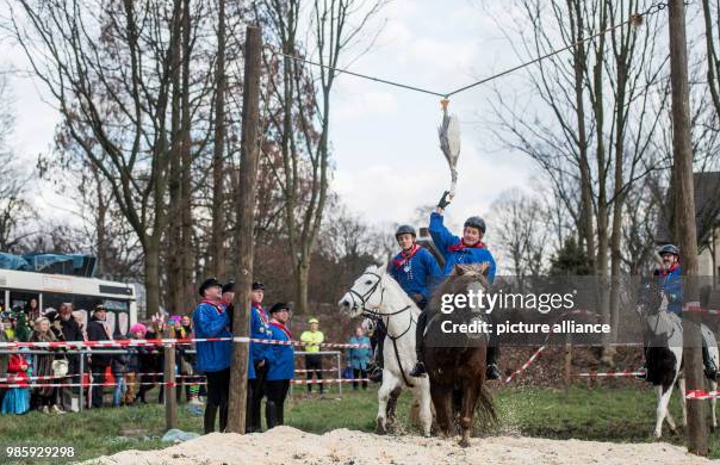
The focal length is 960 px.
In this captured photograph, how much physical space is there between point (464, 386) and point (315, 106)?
70.4 ft

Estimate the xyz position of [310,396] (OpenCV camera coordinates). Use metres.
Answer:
(-1.06, 3.53, 20.58)

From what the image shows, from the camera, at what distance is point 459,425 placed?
11.3m

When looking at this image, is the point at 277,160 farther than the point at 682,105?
Yes

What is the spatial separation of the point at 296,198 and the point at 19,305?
13255 mm

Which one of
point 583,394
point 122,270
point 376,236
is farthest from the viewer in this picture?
point 376,236

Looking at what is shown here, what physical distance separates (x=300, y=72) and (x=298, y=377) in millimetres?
10357

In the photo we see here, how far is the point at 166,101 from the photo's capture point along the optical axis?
86.6 ft

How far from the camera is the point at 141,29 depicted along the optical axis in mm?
25558

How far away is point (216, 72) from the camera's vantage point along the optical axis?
87.7 ft

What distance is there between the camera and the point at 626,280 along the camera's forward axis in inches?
960

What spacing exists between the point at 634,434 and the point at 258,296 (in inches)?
219

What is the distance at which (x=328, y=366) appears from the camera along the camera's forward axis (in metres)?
27.6

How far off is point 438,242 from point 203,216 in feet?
73.7

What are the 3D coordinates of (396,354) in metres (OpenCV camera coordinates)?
(0.45, 1.51, 11.80)

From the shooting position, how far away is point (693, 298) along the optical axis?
10.5 meters

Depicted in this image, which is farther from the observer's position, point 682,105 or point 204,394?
point 204,394

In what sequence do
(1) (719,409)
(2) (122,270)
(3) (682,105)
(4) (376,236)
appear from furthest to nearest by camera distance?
(4) (376,236) > (2) (122,270) > (1) (719,409) > (3) (682,105)

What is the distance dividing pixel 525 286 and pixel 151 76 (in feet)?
46.2

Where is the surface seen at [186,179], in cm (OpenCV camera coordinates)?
(-501, -153, 2760)

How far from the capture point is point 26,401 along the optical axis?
15005 millimetres

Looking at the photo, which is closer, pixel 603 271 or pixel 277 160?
pixel 603 271

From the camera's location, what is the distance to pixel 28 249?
157 ft
